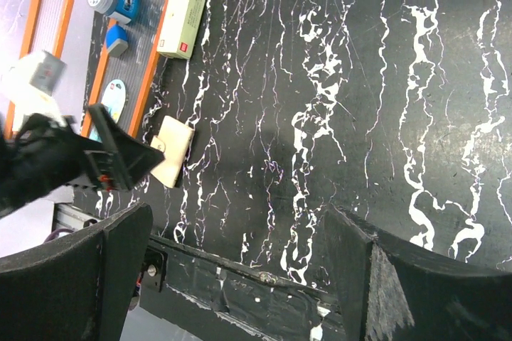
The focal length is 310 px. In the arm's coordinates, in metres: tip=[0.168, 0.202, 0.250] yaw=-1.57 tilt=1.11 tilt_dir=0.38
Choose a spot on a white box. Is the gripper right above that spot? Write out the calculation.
White box: at (176, 37)
Spot straight below the gripper: (371, 207)
Offset right in the picture ~ -0.276 m
Offset up in the picture ~ 0.273 m
Picture right, in the arm's axes = (cos(yaw), sin(yaw)) = (cos(-1.57), sin(-1.57)) = (0.001, -1.000)
Picture up, in the arm's axes = (-sin(yaw), cos(yaw)) = (1.000, 0.001)
Move = offset right * picture right + offset up * picture up = -0.276 * (0.001, -1.000) + 0.273 * (1.000, 0.001) = (0.273, 0.276) m
Goal = tip + move = (0.168, 0.202) + (0.273, 0.276) = (0.441, 0.478) m
Distance to move = sqrt(0.273**2 + 0.276**2) = 0.388 m
Lined up (within 0.02 m)? 0.388 >= 0.02, so no
